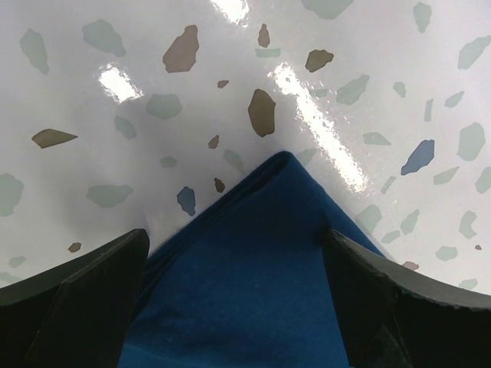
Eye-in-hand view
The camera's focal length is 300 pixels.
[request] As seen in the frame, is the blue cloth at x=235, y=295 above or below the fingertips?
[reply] below
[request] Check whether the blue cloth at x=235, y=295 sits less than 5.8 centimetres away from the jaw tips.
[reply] yes
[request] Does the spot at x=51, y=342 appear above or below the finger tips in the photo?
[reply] below
